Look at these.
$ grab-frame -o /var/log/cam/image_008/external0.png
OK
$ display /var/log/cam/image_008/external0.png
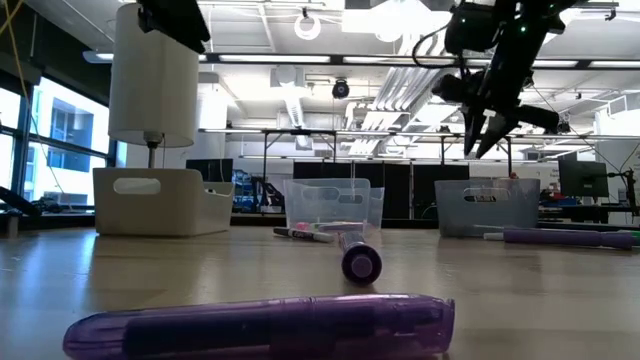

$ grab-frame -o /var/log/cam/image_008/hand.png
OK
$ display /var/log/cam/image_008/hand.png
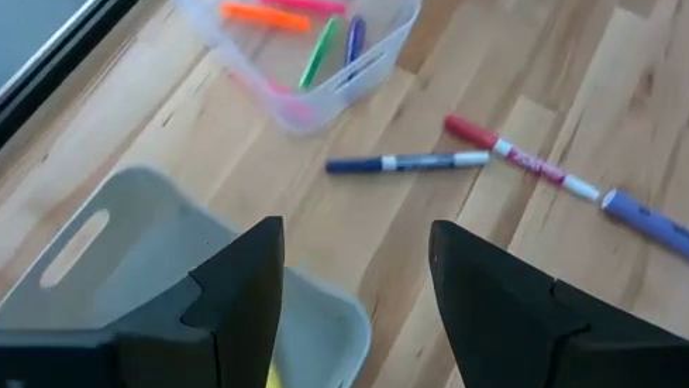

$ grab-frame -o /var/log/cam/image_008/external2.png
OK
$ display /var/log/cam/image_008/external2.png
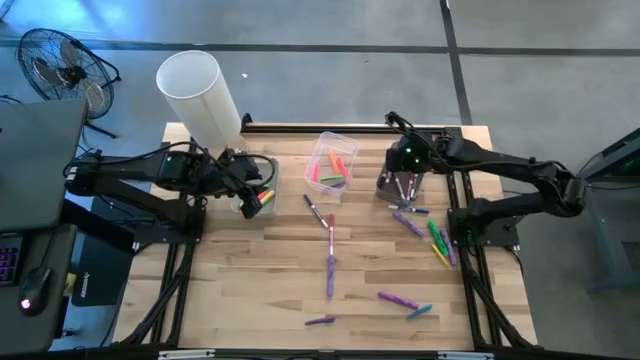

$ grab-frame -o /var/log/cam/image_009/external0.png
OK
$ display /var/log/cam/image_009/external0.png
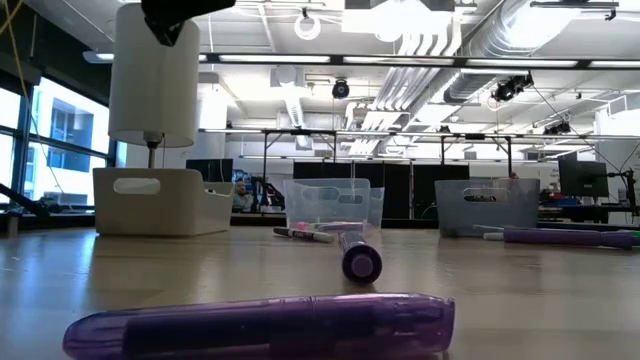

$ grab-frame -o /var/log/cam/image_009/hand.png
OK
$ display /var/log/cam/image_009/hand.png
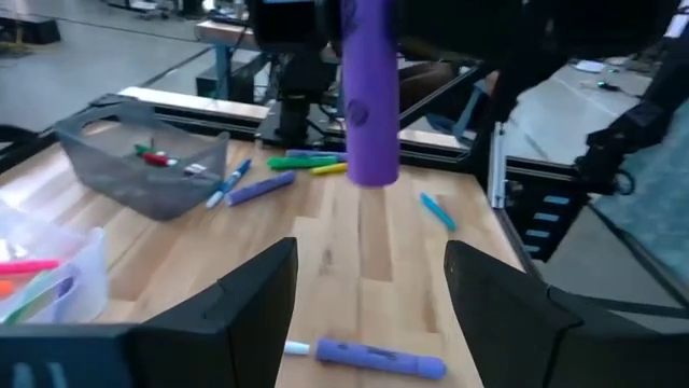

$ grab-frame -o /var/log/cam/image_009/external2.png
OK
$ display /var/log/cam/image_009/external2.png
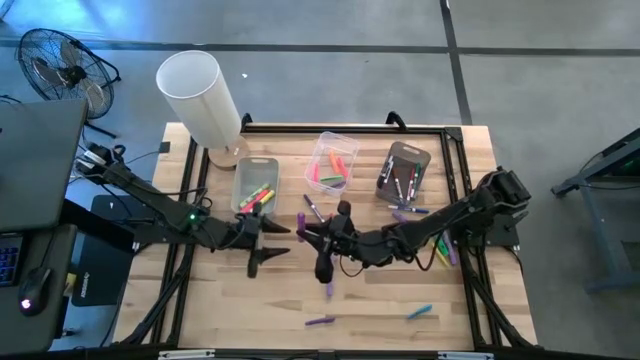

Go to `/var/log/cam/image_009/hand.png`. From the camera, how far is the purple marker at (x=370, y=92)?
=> ~105 millimeters.
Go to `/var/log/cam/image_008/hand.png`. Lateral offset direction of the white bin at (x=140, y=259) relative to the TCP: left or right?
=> Left.
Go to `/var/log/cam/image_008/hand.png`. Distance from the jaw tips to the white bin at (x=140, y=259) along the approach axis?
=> ~205 millimeters.
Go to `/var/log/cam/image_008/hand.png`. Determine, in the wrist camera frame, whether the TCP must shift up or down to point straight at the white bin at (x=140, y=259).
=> Down.
